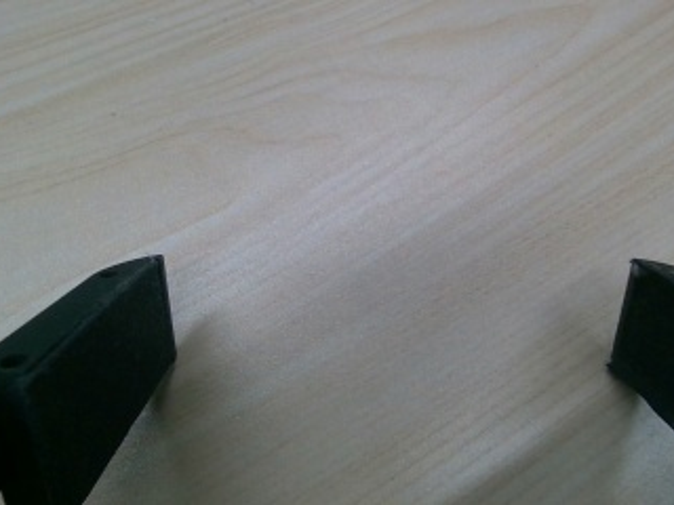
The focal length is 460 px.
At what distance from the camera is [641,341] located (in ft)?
0.256

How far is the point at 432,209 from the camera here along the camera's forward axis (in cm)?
11.3

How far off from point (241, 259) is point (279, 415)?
0.037m

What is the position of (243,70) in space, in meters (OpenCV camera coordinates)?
(-0.028, -0.054, 0.136)

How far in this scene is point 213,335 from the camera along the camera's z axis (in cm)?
10.2

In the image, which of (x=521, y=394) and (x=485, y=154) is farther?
(x=485, y=154)

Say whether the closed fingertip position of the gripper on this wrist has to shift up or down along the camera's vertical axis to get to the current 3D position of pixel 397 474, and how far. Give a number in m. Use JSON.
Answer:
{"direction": "down", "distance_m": 0.036}

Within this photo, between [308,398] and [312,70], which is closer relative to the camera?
[308,398]

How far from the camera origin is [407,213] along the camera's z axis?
112mm

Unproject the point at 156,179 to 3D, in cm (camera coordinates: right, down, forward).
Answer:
(-4.7, -1.9, 12.0)

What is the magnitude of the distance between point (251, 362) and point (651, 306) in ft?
0.252

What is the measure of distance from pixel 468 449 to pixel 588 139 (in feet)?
0.283

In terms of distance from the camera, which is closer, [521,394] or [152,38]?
[521,394]

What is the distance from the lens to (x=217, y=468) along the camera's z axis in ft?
0.295

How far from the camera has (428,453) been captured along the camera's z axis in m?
0.089

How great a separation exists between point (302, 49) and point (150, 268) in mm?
90

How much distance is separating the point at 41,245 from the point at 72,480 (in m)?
0.071

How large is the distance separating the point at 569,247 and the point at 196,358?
8.9 cm

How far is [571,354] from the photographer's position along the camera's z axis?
96mm

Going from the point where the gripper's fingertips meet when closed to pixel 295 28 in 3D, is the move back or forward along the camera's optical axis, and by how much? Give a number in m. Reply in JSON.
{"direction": "forward", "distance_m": 0.030}

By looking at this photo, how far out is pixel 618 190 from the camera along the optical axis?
11.3cm

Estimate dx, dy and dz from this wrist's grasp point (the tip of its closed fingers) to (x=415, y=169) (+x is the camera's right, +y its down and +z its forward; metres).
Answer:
(0.007, -0.029, 0.005)

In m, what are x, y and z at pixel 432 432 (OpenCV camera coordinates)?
(0.019, 0.036, 0.091)

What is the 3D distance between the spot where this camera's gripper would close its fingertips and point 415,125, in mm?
45

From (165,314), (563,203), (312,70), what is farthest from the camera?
(312,70)

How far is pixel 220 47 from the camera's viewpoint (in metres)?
0.141

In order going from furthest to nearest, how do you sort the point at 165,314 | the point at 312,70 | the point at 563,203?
the point at 312,70 → the point at 563,203 → the point at 165,314
